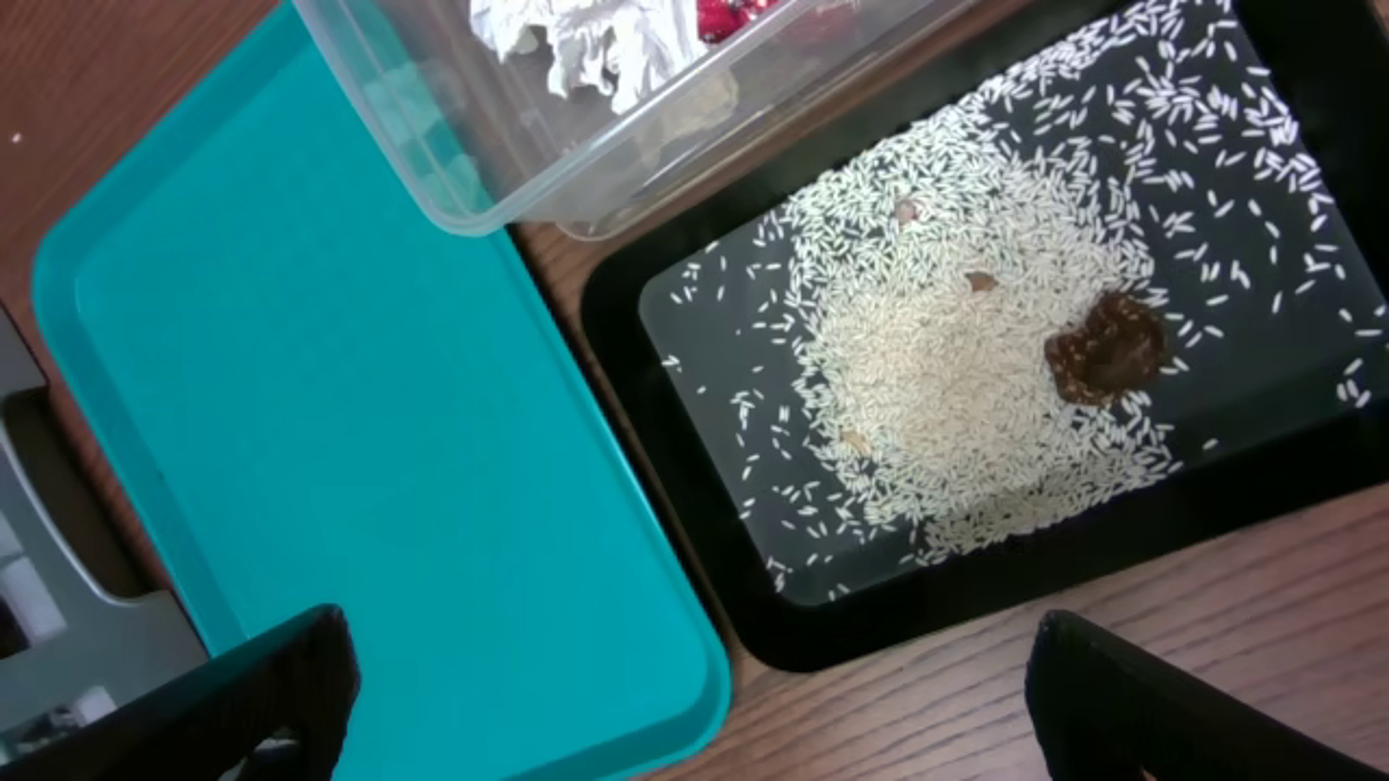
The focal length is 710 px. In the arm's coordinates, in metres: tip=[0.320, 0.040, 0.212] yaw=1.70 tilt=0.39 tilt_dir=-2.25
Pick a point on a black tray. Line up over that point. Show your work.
Black tray: at (1318, 40)
Spot straight below the gripper: (827, 397)
Offset right in the picture ≈ 0.158 m
Offset up in the picture ≈ 0.131 m
Picture right, in the arm's axes = (cos(yaw), sin(yaw)) = (cos(1.70), sin(1.70)) = (-0.129, 0.992)
Picture up, in the arm's axes = (-sin(yaw), cos(yaw)) = (-0.992, -0.129)
Move = offset right × picture right + offset up × picture up = 0.158 × (-0.129, 0.992) + 0.131 × (-0.992, -0.129) = (-0.150, 0.140) m
Target = tip + move = (0.320, 0.040) + (-0.150, 0.140) = (0.170, 0.180) m
Length of the move = √((-0.150)² + 0.140²) = 0.205 m
Already lined up (within 0.02 m)? 0.205 ≥ 0.02, so no
